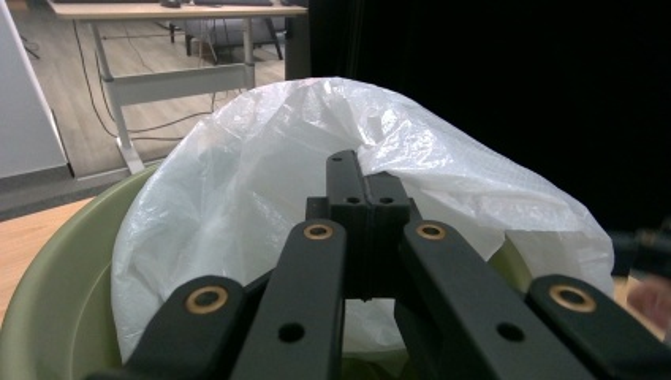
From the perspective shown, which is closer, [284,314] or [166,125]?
[284,314]

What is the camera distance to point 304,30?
1741mm

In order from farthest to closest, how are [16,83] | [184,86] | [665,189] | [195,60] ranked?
[195,60] → [184,86] → [16,83] → [665,189]

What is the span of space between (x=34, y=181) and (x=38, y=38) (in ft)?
10.34

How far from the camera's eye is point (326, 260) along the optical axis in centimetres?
6.6

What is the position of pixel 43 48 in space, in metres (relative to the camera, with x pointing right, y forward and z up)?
(-2.798, 3.277, 1.358)

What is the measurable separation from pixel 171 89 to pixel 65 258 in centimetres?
189.0

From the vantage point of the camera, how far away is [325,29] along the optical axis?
1.67 meters

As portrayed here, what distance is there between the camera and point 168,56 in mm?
3399

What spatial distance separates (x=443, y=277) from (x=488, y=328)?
0.040ft

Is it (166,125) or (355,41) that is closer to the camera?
(355,41)

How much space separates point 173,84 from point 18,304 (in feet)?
6.28

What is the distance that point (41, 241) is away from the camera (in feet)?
1.36

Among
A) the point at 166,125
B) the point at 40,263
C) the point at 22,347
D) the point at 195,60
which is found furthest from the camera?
the point at 195,60

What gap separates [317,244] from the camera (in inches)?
2.78

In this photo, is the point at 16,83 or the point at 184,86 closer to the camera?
the point at 16,83

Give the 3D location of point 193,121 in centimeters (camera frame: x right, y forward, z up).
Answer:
(-89.4, 218.2, 43.5)

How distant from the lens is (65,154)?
165.8 cm

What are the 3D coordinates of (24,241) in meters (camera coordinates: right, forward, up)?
(-0.375, 0.411, -0.063)

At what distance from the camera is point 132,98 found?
168.0 centimetres

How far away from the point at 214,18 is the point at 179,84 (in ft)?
1.81

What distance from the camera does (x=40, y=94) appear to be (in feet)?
4.99

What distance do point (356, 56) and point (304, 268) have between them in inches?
63.92
